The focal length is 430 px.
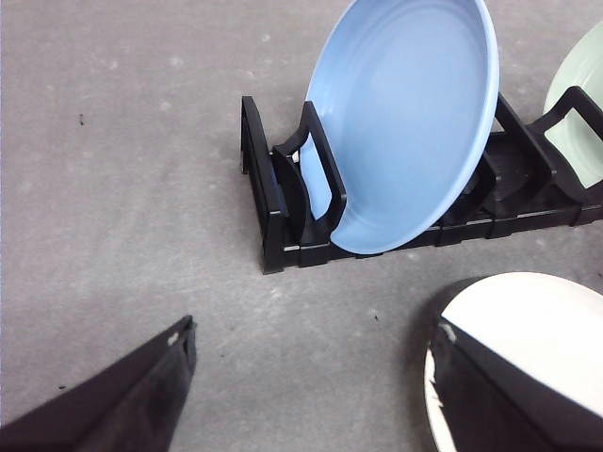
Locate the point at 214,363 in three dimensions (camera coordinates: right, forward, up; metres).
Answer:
(-0.069, 0.296, -0.096)

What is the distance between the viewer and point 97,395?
8.2 cm

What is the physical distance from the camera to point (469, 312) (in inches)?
13.05

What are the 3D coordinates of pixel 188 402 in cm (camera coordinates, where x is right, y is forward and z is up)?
(-8.1, 28.0, -11.5)

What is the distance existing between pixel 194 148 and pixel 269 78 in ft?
0.447

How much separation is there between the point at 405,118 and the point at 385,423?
0.698ft

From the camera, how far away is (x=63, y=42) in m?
0.472

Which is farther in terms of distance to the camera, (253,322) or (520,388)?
(253,322)

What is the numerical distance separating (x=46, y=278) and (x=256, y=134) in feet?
0.611

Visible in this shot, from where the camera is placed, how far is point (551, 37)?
0.622 metres

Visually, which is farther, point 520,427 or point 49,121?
point 49,121

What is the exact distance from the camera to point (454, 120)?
0.263m

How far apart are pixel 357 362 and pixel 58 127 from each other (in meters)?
0.341

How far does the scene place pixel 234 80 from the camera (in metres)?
0.475

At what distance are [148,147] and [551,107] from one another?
0.409 m

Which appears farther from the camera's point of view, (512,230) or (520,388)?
(512,230)

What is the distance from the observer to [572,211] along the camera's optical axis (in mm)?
402

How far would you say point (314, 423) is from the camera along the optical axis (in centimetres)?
28.3

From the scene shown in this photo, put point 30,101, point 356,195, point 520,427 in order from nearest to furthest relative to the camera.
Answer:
1. point 520,427
2. point 356,195
3. point 30,101

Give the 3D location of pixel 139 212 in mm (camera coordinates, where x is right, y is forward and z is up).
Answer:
(-145, 358, 11)

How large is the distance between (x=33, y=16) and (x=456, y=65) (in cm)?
49.1

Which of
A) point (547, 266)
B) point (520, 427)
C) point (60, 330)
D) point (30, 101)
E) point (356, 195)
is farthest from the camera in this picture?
point (30, 101)

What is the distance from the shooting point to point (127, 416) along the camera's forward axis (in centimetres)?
8.4
